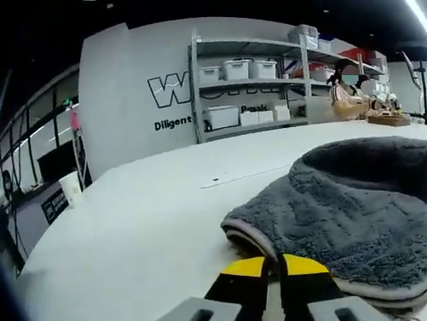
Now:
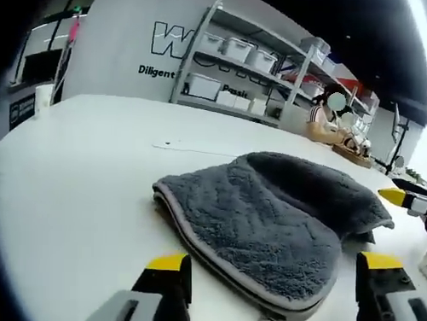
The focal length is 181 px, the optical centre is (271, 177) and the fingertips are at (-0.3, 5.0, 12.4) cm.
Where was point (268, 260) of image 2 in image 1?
[375, 257]
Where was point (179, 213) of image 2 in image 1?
[269, 247]
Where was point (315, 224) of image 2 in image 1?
[401, 198]
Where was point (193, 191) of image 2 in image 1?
[272, 214]
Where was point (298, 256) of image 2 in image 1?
[402, 238]
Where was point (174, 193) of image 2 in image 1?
[254, 224]
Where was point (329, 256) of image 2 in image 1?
out of view
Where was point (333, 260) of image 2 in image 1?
out of view
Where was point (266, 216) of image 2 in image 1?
[352, 211]
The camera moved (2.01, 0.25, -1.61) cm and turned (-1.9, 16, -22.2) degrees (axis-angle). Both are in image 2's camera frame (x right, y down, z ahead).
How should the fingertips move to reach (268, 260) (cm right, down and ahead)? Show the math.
Same point in image 1: (375, 257)
Lens distortion: too large to triangulate
Estimated depth ~ 12.8 cm
Right of the camera ~ -0.3 cm
Down from the camera ~ 6.4 cm
Offset = (right, down, depth) - fingertips = (-0.3, 6.4, 12.8) - (-0.3, 5.0, 12.4) = (0.0, 1.4, 0.4) cm
Would the fingertips close on that exact spot? maybe
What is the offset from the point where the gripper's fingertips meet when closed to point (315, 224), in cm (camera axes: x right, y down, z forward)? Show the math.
Same point in image 1: (401, 198)
Lens distortion: too large to triangulate
Estimated depth ~ 18.6 cm
Right of the camera ~ 4.7 cm
Down from the camera ~ 5.1 cm
Offset = (right, down, depth) - fingertips = (4.7, 5.1, 18.6) - (-0.3, 5.0, 12.4) = (5.0, 0.1, 6.2) cm
Would the fingertips close on that exact spot? no
